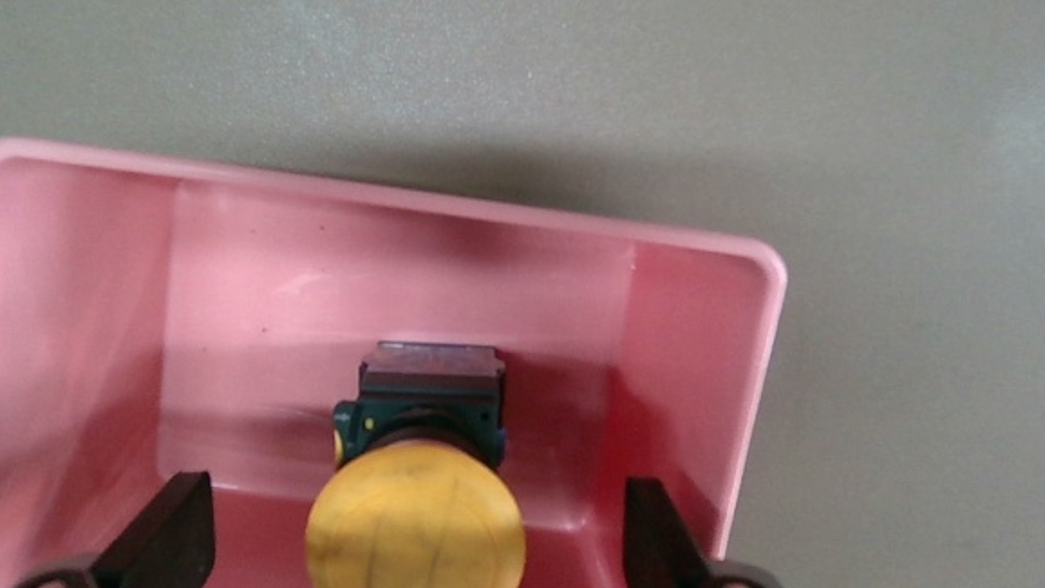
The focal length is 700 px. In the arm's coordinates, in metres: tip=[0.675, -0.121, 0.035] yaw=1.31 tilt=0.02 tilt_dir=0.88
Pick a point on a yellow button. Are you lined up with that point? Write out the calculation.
Yellow button: at (416, 540)
Where the gripper would land: (424, 494)
Gap right in the picture ~ 0.000 m
Gap up in the picture ~ 0.015 m (as if seen from straight overhead; perspective puts the point's pixel below the landing spot)
Picture right, in the arm's axes = (cos(yaw), sin(yaw)) = (cos(1.31), sin(1.31)) = (0.258, 0.966)
Picture up, in the arm's axes = (-sin(yaw), cos(yaw)) = (-0.966, 0.258)
Move = gap right * picture right + gap up * picture up = 0.000 * (0.258, 0.966) + 0.015 * (-0.966, 0.258) = (-0.014, 0.004) m
Target = tip + move = (0.675, -0.121) + (-0.014, 0.004) = (0.661, -0.117) m
Distance to move = sqrt((-0.014)**2 + 0.004**2) = 0.015 m
Lined up (within 0.02 m)? 0.015 < 0.02, so yes
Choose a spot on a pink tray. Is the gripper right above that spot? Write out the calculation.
Pink tray: at (174, 313)
Where the gripper would land: (424, 494)
Gap right in the picture ~ -0.069 m
Gap up in the picture ~ 0.037 m
Picture right, in the arm's axes = (cos(yaw), sin(yaw)) = (cos(1.31), sin(1.31)) = (0.258, 0.966)
Picture up, in the arm's axes = (-sin(yaw), cos(yaw)) = (-0.966, 0.258)
Move = gap right * picture right + gap up * picture up = -0.069 * (0.258, 0.966) + 0.037 * (-0.966, 0.258) = (-0.054, -0.057) m
Target = tip + move = (0.675, -0.121) + (-0.054, -0.057) = (0.621, -0.178) m
Distance to move = sqrt((-0.054)**2 + (-0.057)**2) = 0.079 m
Lined up (within 0.02 m)? 0.079 >= 0.02, so no
